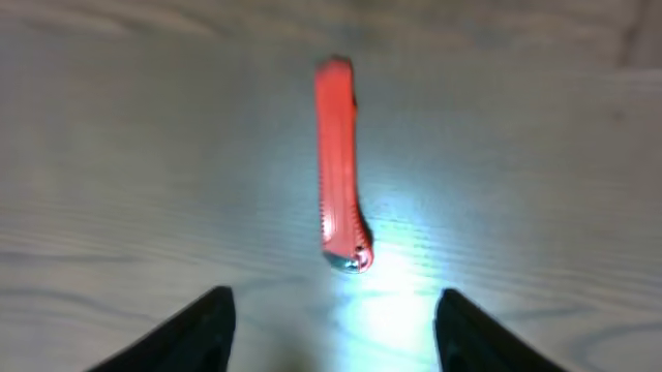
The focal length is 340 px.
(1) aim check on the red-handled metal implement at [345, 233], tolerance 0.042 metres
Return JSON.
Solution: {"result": false}
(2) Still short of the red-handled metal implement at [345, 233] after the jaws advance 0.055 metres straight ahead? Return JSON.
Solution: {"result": true}
